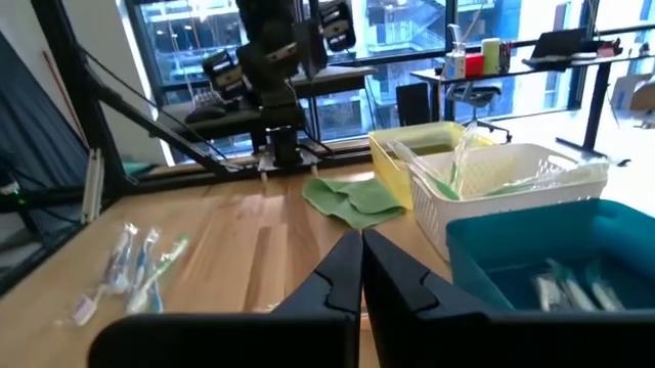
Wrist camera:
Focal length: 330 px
pixel (609, 29) z distance from camera:
3.70 m.
point-to-point distance pixel (542, 96)–pixel (511, 66):
1.91 m.
straight-line distance pixel (135, 63) to pixel (609, 29):
5.05 m.
closer to camera (pixel (511, 66) vs pixel (634, 30)):
Pixel (511, 66).
pixel (499, 33) depth estimate:
3.59 m.
